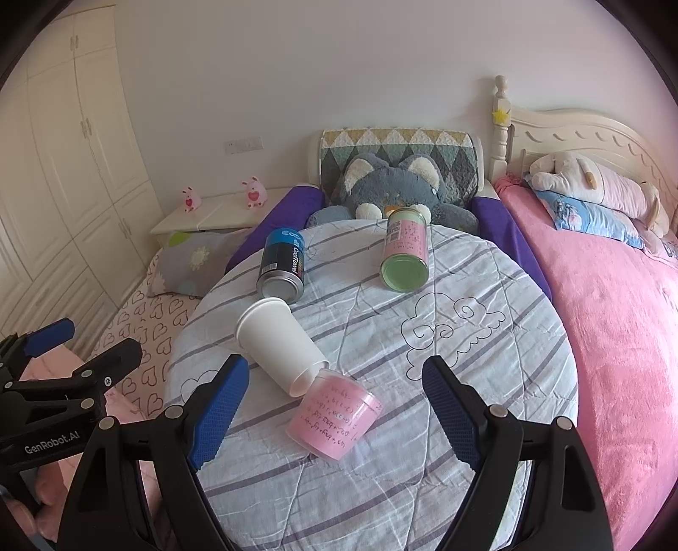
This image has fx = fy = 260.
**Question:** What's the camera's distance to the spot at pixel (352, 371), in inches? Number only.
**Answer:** 11.1

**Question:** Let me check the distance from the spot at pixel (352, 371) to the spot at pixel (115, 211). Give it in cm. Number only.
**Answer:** 198.6

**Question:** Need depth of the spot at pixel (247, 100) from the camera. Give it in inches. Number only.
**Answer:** 42.3

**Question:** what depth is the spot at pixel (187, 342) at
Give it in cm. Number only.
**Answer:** 33.5

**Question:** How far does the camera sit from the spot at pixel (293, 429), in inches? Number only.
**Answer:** 7.7

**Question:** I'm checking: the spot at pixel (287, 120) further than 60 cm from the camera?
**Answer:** Yes

